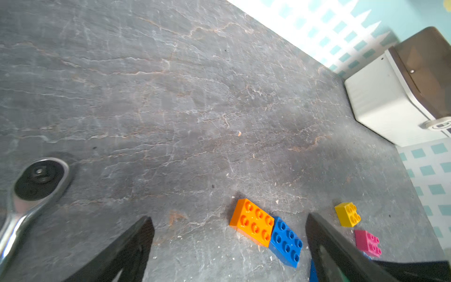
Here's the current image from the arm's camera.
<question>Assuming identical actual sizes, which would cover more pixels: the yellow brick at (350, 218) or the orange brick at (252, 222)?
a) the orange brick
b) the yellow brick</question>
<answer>a</answer>
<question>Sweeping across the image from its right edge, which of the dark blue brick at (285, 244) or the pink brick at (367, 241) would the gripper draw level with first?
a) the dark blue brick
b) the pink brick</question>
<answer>b</answer>
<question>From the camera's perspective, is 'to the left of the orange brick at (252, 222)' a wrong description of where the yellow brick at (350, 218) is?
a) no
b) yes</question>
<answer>b</answer>
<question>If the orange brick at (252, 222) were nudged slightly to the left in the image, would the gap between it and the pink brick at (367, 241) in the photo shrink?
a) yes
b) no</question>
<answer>b</answer>
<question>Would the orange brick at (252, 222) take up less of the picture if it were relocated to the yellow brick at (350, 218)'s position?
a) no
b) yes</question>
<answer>b</answer>
